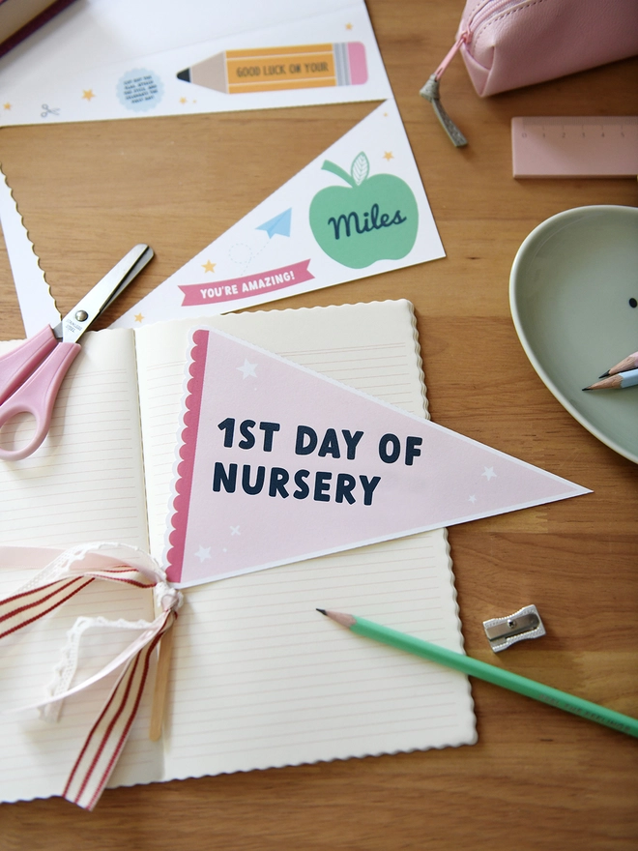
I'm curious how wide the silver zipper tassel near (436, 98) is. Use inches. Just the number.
0.4
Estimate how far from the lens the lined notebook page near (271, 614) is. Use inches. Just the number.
15.2
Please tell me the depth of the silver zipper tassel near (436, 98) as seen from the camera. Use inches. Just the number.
17.6
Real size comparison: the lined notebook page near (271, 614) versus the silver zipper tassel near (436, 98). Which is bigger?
lined notebook page
